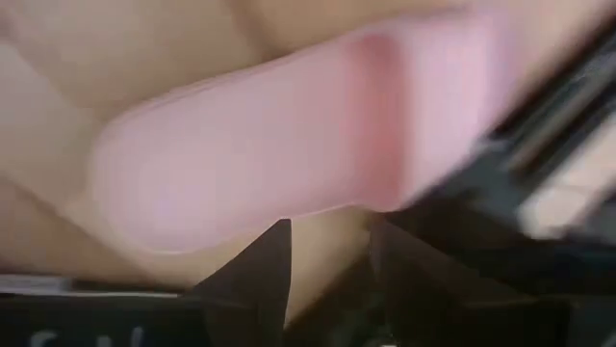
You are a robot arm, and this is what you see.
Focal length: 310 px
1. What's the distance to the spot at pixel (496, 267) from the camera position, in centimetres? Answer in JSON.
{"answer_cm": 18.1}
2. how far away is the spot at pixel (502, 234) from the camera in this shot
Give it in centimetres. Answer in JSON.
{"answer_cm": 18.2}
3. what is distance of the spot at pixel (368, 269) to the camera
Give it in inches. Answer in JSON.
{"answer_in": 9.4}
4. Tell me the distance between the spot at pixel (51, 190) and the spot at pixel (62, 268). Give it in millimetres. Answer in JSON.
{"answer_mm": 44}
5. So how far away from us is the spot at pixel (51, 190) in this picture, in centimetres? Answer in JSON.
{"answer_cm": 15.0}
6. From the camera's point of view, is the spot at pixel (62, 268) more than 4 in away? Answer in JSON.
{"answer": true}
